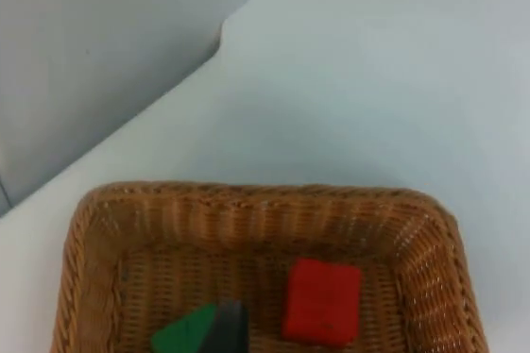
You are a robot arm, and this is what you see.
Question: Which way should a virtual pan shift the view, left or right, so that the basket at (155, 250) drifts toward the centre?
Answer: left

Question: After an up-down flip of the picture, where would the red cube at (323, 297) sit relative to the green cube at (176, 344): left or right?
Answer: right

Question: If someone said the red cube at (323, 297) is to the right of the green cube at (176, 344) in this photo, would they be wrong?
Answer: no

